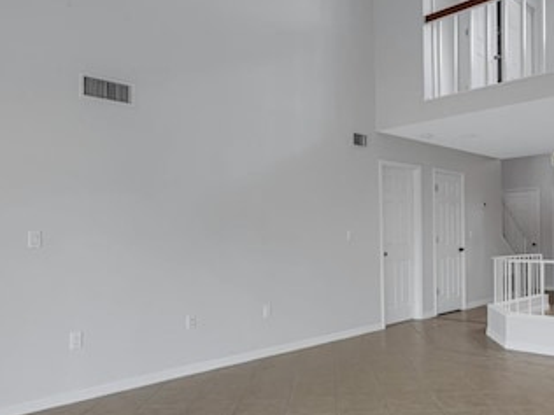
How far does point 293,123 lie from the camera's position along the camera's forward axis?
5392 mm

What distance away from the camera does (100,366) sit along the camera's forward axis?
4.07 m

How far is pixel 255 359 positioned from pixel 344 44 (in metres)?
3.71

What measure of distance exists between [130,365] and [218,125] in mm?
2257

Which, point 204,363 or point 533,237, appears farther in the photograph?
point 533,237

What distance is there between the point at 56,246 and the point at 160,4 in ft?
7.30

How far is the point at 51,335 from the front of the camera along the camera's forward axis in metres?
3.89

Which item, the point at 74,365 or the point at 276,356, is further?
the point at 276,356

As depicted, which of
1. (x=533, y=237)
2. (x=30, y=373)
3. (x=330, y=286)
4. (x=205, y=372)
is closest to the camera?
(x=30, y=373)

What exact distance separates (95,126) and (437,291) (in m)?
4.89

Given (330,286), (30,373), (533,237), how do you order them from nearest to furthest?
(30,373)
(330,286)
(533,237)

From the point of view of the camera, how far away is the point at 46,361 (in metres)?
3.86

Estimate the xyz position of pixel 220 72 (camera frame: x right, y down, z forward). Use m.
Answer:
(-0.49, -1.26, 4.90)

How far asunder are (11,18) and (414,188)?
4.72 metres

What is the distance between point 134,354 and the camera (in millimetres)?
4227

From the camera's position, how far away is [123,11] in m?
4.38

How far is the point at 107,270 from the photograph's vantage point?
415cm

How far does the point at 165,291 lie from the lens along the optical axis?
441 cm

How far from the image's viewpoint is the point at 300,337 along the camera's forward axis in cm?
523

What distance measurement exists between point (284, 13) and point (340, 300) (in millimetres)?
3212

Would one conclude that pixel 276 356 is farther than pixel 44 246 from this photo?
Yes

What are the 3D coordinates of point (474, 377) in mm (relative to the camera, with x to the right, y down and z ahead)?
(1654, 1422, 3793)

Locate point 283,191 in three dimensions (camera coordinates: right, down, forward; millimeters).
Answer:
(106, -155, 5224)
